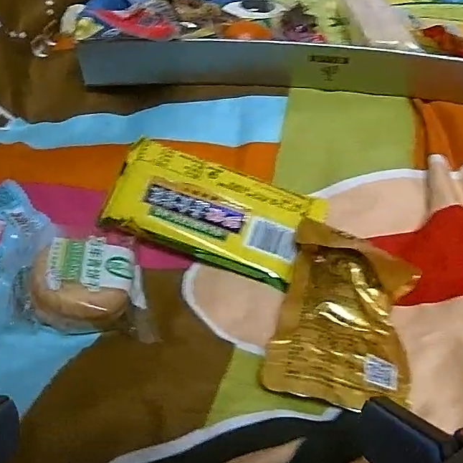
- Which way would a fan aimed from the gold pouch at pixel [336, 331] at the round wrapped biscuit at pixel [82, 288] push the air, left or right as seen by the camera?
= left
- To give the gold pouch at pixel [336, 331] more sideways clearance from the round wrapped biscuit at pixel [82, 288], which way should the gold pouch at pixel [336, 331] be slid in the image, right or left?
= right
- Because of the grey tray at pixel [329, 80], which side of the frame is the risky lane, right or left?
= right
